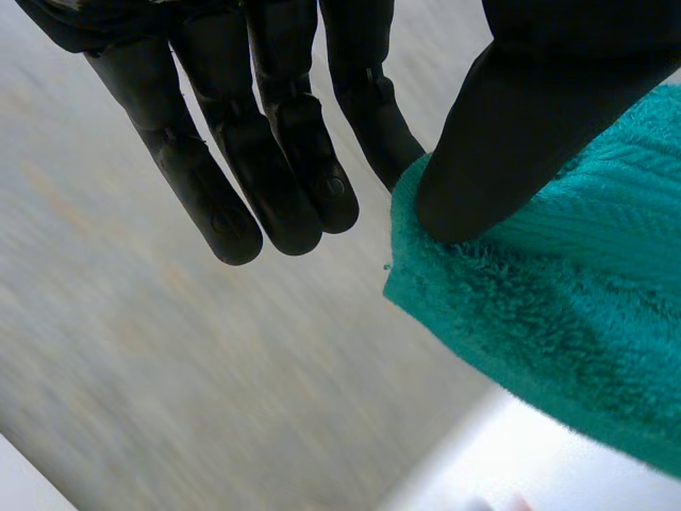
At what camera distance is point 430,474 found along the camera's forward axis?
1.917ft

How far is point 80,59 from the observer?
0.53 meters

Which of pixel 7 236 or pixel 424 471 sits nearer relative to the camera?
pixel 7 236

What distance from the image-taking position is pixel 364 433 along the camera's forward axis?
0.58m

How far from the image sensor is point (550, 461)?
18.02 inches

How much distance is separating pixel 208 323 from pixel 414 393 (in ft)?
1.00

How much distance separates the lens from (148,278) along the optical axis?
0.53 m

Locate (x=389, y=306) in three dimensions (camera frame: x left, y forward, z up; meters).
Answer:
(-0.069, 0.599, -0.067)

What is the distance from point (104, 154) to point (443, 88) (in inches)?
18.98

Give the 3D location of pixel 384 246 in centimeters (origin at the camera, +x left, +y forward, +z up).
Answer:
(-6.2, 60.1, 1.8)

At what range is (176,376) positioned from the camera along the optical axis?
0.54 m

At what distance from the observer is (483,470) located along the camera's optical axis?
0.52 metres

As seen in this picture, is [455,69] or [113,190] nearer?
[113,190]

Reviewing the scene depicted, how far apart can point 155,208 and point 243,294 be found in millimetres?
158

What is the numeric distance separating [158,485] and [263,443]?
0.457ft

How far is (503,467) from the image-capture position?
49.7cm

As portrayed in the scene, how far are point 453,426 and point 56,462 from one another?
0.53 m

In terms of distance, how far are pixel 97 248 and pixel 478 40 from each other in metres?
0.62

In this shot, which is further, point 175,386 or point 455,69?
point 455,69

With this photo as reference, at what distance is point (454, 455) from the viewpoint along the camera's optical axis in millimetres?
582

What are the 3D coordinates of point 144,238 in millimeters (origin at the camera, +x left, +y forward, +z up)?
(253, 534, 26)
